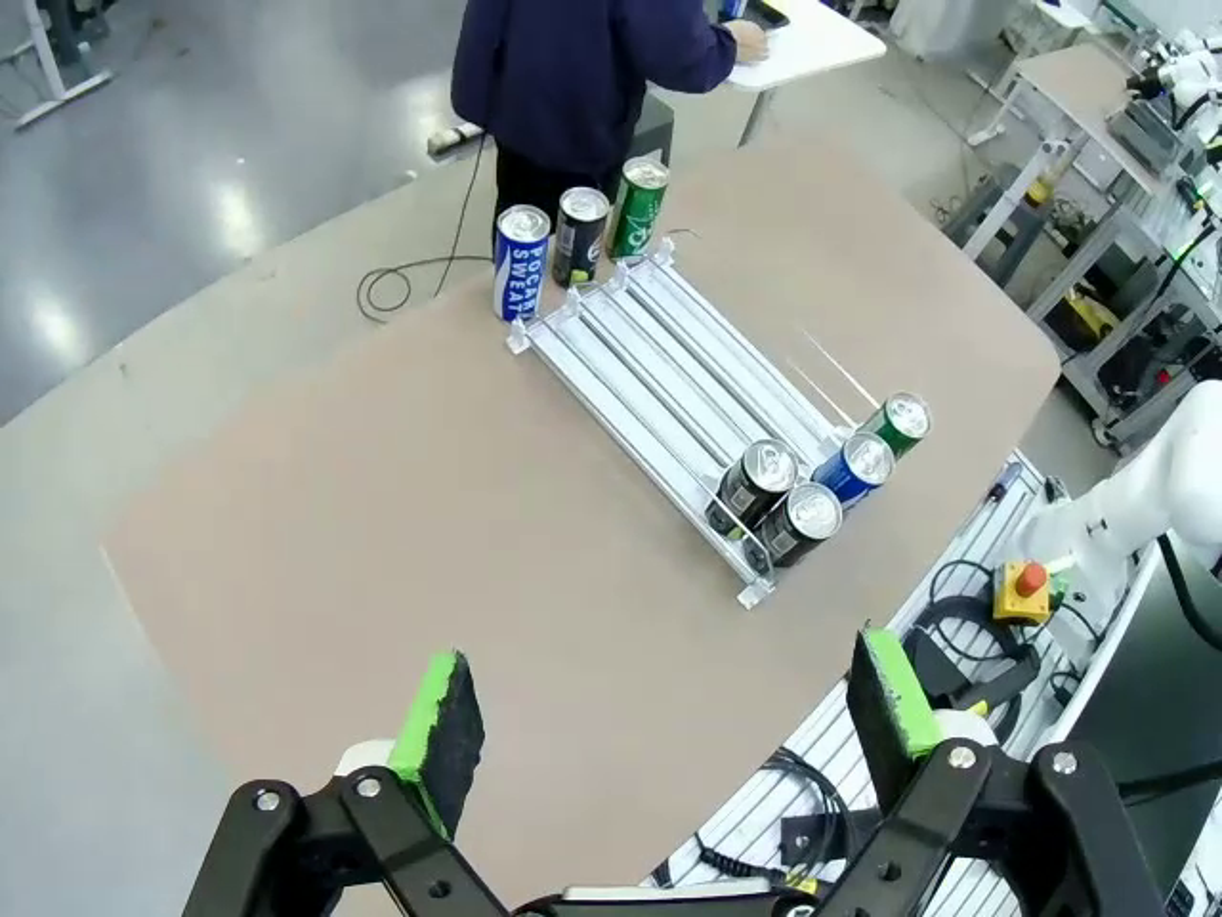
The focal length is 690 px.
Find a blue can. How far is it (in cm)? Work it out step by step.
Pixel: (860, 469)
Edge pixels: (833, 492), (885, 443)
Apparent span = sqrt((885 - 833)^2 + (492 - 443)^2) = 71 px
Physical span ≈ 6.5 cm
Distance from the camera = focal length * physical span / apparent span = 690 * 6.5 / 71 = 63.2 cm
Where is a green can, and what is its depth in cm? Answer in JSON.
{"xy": [646, 180], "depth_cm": 70.7}
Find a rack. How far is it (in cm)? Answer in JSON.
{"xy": [638, 344], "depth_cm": 76.6}
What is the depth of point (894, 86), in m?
2.999
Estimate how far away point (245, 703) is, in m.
0.535
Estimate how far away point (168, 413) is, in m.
1.546
